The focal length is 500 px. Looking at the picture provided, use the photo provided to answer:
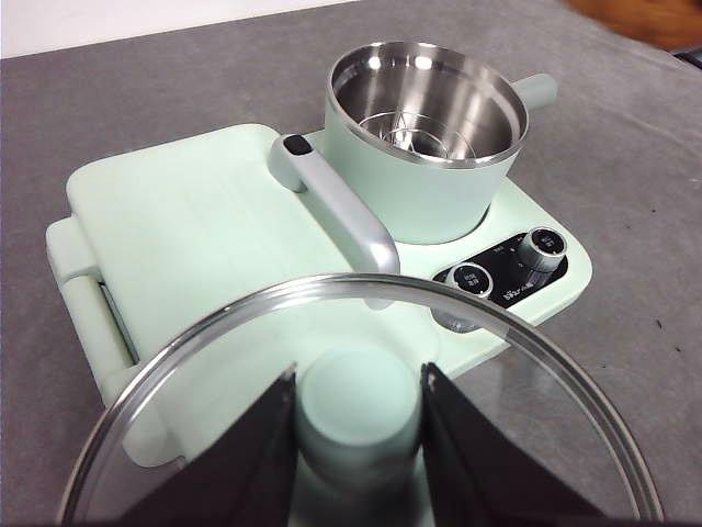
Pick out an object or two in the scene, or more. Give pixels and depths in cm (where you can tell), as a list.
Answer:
- lid [362, 309]
- small steamer [427, 104]: 44.8 cm

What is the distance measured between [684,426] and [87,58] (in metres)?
0.71

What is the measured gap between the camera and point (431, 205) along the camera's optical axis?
36.6cm

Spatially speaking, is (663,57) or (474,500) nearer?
(474,500)

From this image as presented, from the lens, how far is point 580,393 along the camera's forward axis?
158 mm

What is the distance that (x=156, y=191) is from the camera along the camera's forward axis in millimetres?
352

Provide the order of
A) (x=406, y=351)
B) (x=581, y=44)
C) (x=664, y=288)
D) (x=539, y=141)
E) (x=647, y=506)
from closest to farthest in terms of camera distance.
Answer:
(x=647, y=506), (x=406, y=351), (x=664, y=288), (x=539, y=141), (x=581, y=44)

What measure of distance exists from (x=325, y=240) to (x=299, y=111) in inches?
11.39

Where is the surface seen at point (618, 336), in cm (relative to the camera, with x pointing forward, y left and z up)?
(44.3, -22.9, -6.4)

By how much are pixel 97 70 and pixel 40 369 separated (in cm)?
37.7

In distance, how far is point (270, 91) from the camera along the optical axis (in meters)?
0.60

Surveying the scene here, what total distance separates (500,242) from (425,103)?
14.3 cm

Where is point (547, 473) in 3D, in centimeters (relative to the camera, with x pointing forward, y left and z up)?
(7.6, -2.9, -3.2)

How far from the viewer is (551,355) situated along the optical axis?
0.17 meters

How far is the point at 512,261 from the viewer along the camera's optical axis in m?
0.40

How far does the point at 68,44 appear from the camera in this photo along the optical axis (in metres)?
0.59

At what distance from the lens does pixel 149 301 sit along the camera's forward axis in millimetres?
296

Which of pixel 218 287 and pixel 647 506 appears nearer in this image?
pixel 647 506
